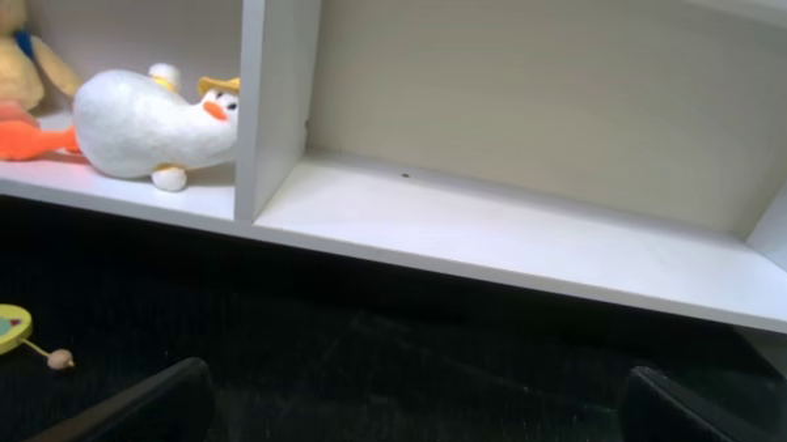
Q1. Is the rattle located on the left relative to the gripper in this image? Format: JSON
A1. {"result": true}

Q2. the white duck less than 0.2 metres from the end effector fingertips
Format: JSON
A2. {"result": false}

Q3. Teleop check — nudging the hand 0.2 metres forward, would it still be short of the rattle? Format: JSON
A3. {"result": false}

